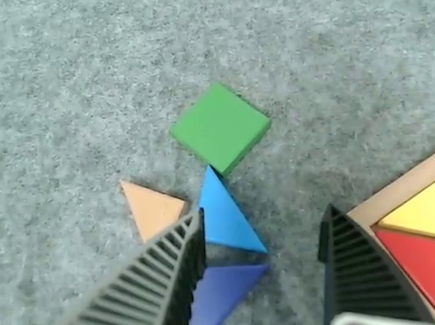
Query: Set the gripper width for the green square seen at x=221, y=127: how wide is it?
Result: 3.3 centimeters
Query: Depth estimate for the green square seen at x=221, y=127, please.
Result: 17.1 centimeters
